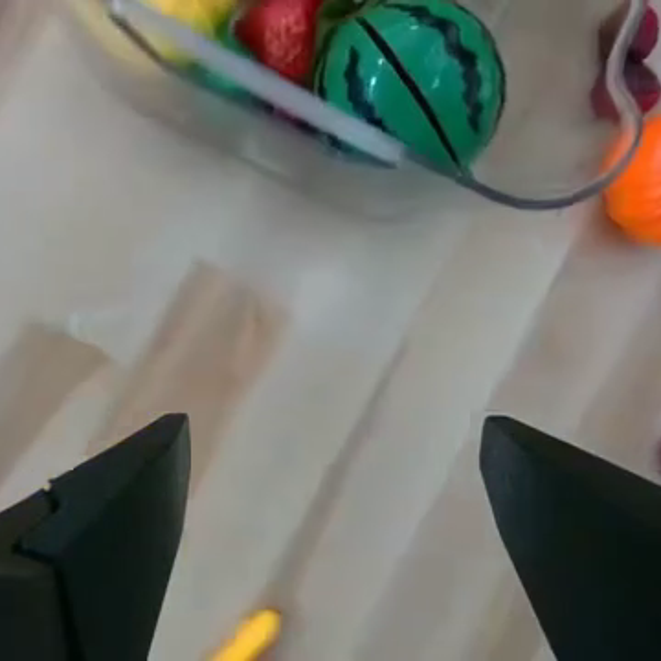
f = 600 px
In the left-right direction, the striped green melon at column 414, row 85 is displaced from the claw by 2.8 cm right.
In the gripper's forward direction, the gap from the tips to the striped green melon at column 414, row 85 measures 9.3 cm.
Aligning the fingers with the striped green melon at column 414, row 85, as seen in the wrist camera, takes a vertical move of 6.5 cm up.
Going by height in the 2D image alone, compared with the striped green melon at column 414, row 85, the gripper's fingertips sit lower.
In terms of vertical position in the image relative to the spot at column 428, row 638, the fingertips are further up.
